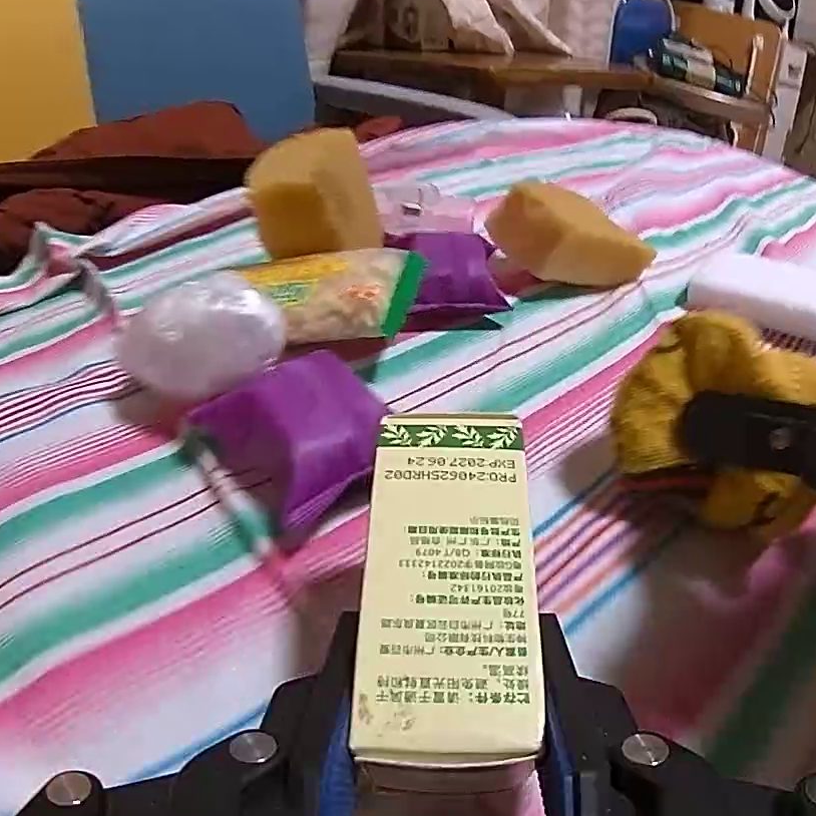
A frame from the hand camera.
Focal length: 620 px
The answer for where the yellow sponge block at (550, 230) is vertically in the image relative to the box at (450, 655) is up.
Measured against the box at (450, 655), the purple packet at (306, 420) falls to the left in the image.
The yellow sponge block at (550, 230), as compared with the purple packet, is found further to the right in the image.
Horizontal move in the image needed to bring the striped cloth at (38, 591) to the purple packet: right.
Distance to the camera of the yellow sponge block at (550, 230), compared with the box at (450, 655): farther.
